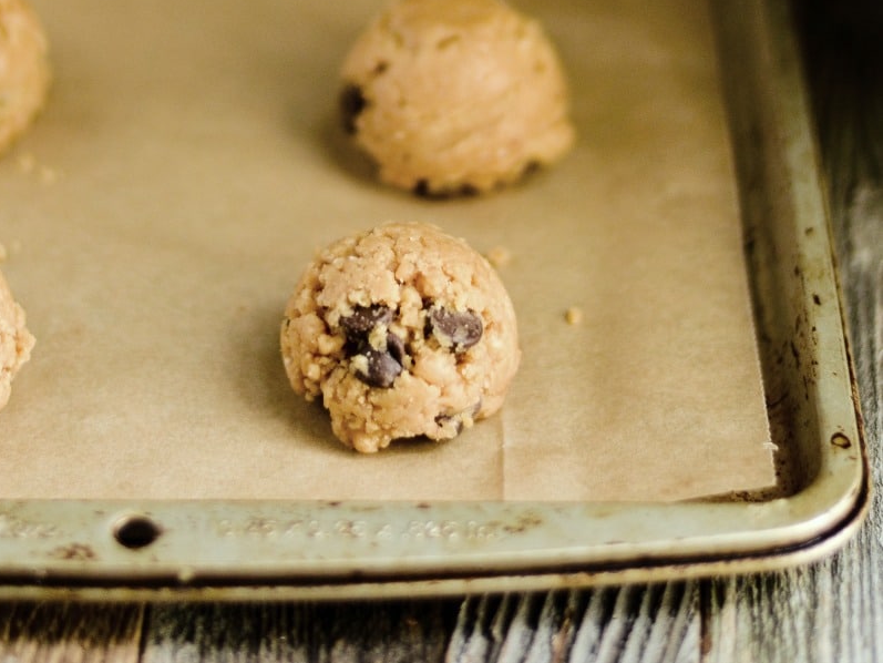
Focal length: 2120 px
breadth of the tan cookie dough @ (400, 336): 1.4 in
the tan cookie dough @ (400, 336) camera depth: 12.7 in
